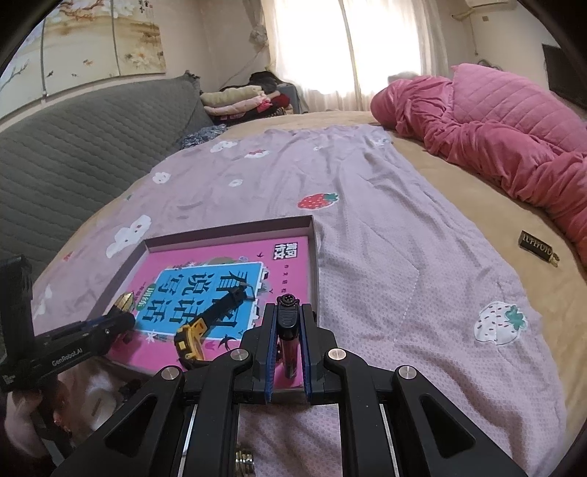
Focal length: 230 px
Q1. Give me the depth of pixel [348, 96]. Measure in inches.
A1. approximately 84.6 in

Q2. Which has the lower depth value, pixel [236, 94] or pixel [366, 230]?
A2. pixel [366, 230]

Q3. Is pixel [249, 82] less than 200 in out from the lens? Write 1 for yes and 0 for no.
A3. 1

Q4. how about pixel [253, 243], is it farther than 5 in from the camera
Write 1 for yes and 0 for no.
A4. 1

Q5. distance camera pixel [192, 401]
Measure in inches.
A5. approximately 2.4 in

